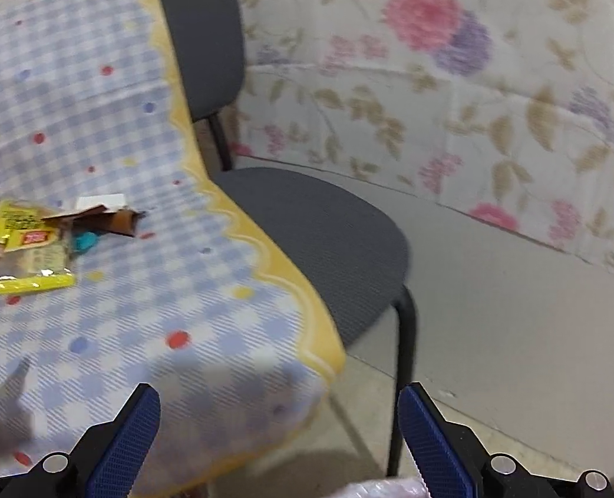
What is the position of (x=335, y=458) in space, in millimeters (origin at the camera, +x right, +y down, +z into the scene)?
(59, 381, 583)

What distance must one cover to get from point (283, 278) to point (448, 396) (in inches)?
22.40

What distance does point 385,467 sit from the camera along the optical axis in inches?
22.20

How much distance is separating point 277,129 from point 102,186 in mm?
328

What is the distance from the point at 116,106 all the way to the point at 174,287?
32.0 cm

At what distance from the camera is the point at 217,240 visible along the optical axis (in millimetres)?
315

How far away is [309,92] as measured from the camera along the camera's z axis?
563 mm

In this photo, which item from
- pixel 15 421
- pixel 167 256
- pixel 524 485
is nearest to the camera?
pixel 524 485

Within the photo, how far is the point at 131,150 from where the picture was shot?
44.8cm

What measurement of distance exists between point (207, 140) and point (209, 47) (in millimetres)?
149

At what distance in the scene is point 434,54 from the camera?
412 millimetres

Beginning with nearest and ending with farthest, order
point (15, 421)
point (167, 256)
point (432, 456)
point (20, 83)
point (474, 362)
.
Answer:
point (432, 456), point (15, 421), point (167, 256), point (20, 83), point (474, 362)

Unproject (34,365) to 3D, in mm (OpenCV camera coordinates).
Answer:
(-177, 71, 178)

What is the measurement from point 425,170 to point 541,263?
215 millimetres

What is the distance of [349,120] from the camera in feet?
1.783

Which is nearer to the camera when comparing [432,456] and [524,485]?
[524,485]

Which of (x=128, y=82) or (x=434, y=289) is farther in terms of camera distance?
(x=434, y=289)

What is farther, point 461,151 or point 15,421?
point 461,151

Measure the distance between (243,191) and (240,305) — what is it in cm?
20.4

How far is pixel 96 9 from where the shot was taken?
14.44 inches

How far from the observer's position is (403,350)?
32.0cm

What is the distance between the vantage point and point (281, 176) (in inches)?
17.38

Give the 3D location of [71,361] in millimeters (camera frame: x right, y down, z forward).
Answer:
(-150, 68, 187)
